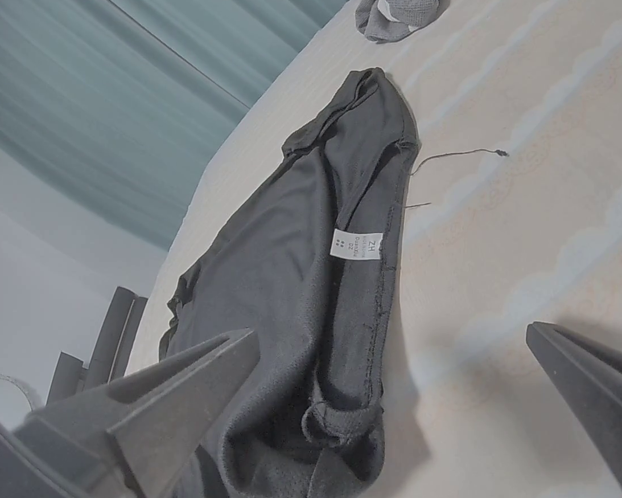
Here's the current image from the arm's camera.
Please report the distance between the lens and pixel <429, 13>. I need it in cm. -> 25.5 centimetres.
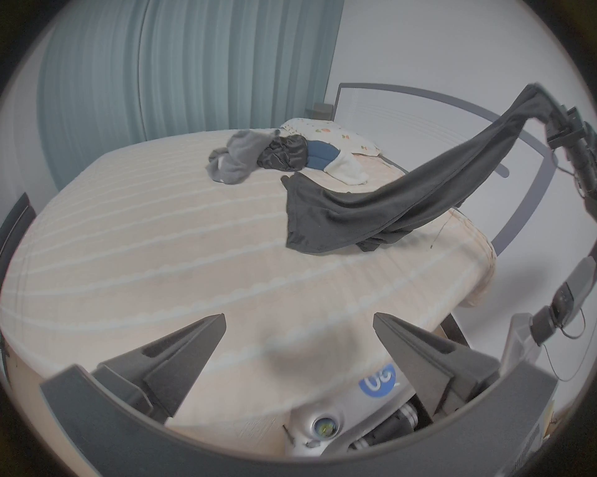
Please report the distance between the lens and pixel <330, 168>. I need it in cm. -> 51.4 centimetres.
